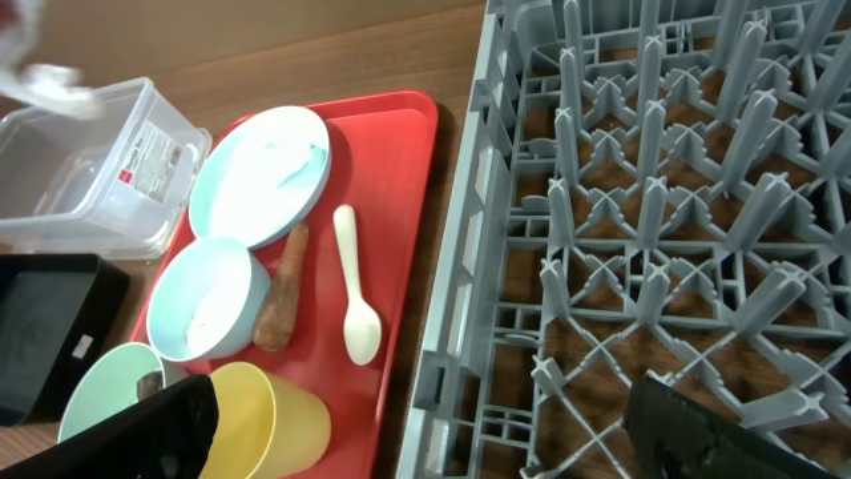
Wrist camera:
To line the gripper up with the small white bowl located at 210,288, it needs to move 20.9 centimeters to the left.
Depth-wise, along the approach, the white spoon located at 362,326 lies in front of the fingers by 21.7 centimeters.
To face the grey pegged dishwasher rack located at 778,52 head-on, the arm should shift in its camera frame up.
In the left-right direction, the white spoon located at 362,326 is displaced from the claw by 4.9 centimeters to the left.
